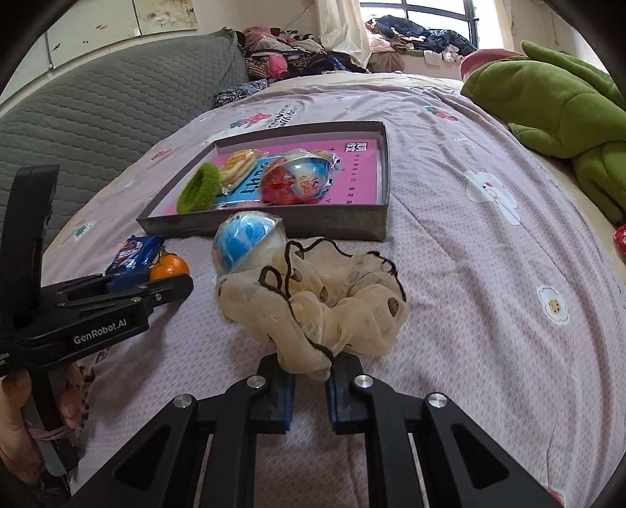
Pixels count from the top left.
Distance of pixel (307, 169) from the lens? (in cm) 20.2
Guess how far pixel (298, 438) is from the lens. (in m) 0.101
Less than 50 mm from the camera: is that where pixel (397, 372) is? Nope
